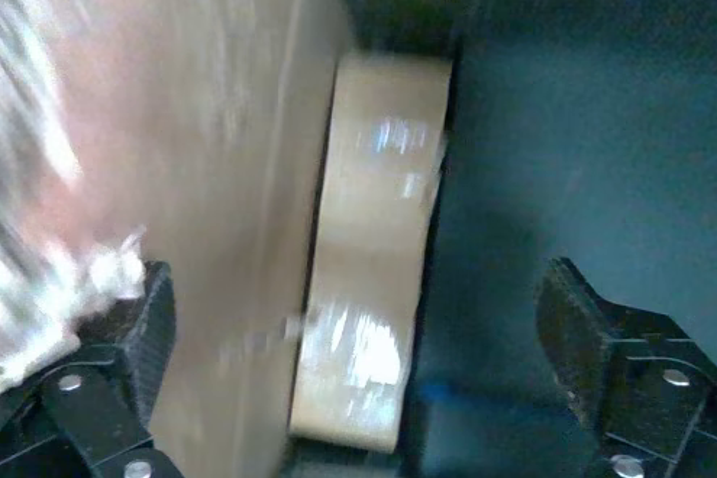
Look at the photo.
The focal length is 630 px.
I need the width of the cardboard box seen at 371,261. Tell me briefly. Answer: The physical width of the cardboard box seen at 371,261 comes out to 5.2cm.
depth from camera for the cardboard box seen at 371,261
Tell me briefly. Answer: The cardboard box seen at 371,261 is at a depth of 29.9cm.
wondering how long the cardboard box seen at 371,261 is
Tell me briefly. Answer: The longest visible dimension of the cardboard box seen at 371,261 is 18.9cm.
